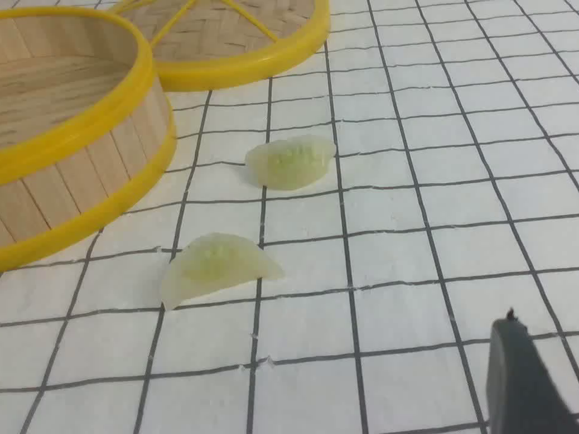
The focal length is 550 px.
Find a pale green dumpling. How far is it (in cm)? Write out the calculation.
Location: (222, 261)
Opposite edges: (163, 279), (262, 250)
Apparent span = √((262 - 163)² + (279 - 250)²) = 103 px
Physical span ≈ 5.4 cm
Distance from the camera = focal length · physical span / apparent span = 550 · 5.4 / 103 = 28.8 cm
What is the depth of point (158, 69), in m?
0.43
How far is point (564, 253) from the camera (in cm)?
29.2
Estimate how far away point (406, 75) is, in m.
0.44
